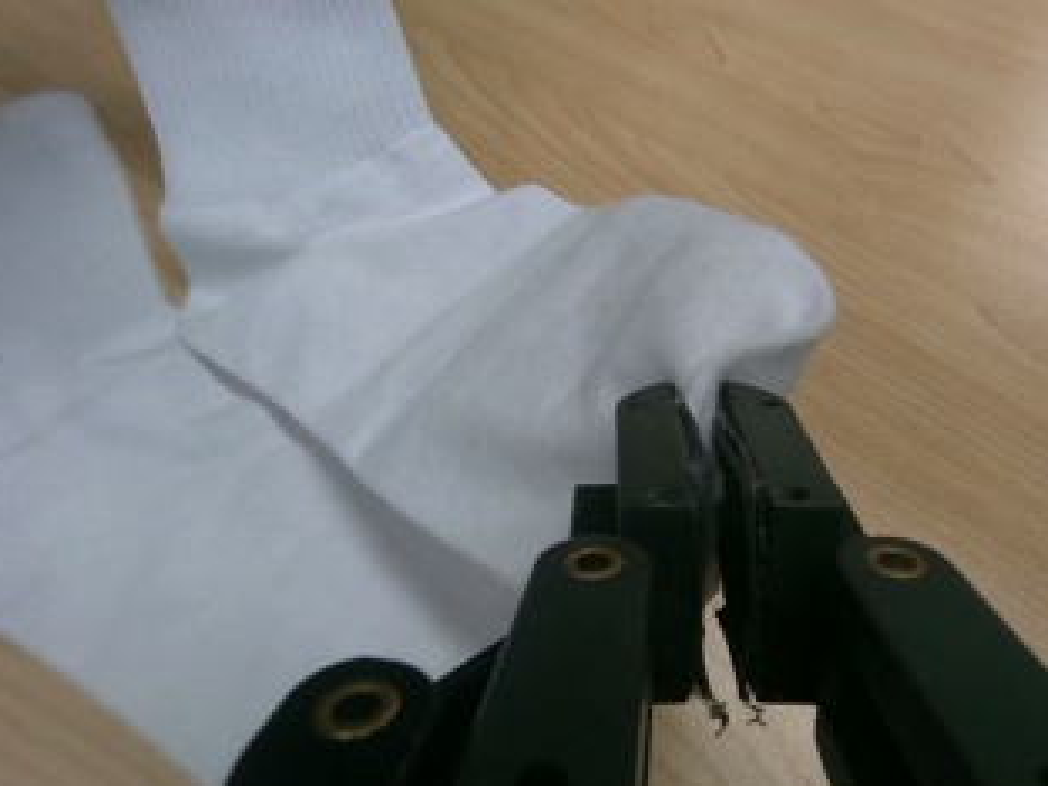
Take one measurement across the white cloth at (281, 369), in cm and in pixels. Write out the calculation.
Physical size ≈ 16.0 cm
Edge pixels: (69, 674), (446, 134)
Apparent size = √((446 − 69)² + (674 − 134)²) = 659 px
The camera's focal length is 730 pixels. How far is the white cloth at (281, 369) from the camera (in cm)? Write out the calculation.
Depth = focal length × physical size ÷ apparent size = 730 × 16.0 ÷ 659 = 17.7 cm
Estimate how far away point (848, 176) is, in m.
0.230
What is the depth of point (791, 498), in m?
0.078
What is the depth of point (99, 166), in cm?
22.3
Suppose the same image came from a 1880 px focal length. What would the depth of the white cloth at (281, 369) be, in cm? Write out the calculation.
Depth = focal length × physical size ÷ apparent size = 1880 × 16.0 ÷ 659 = 45.6 cm
